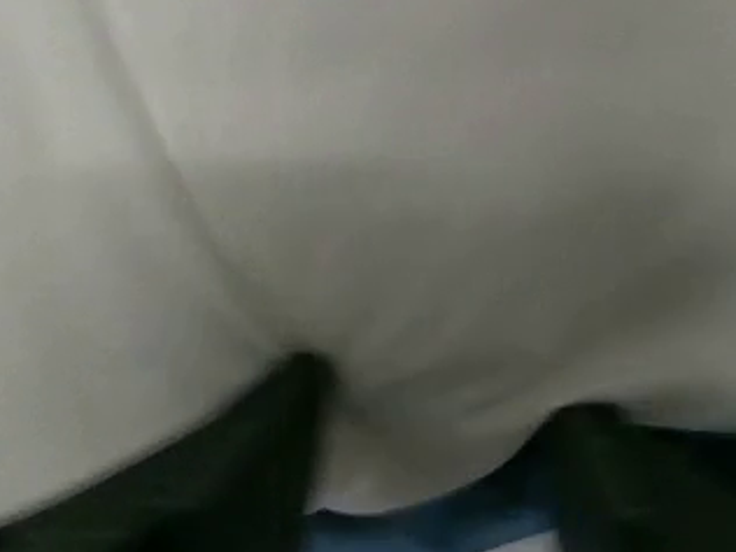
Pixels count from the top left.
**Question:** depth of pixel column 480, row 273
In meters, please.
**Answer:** Pixel column 480, row 273 appears at a camera distance of 0.142 m.

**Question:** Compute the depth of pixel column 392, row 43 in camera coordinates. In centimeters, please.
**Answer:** Seen from the camera, pixel column 392, row 43 lies at a depth of 12.7 cm.

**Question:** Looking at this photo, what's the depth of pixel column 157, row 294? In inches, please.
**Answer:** The depth of pixel column 157, row 294 is 5.9 in.

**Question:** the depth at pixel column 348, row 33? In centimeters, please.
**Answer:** Along the camera's viewing axis, pixel column 348, row 33 is 12.7 cm out.

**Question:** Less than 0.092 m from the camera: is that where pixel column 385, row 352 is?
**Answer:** No

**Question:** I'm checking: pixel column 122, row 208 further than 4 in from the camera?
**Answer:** Yes

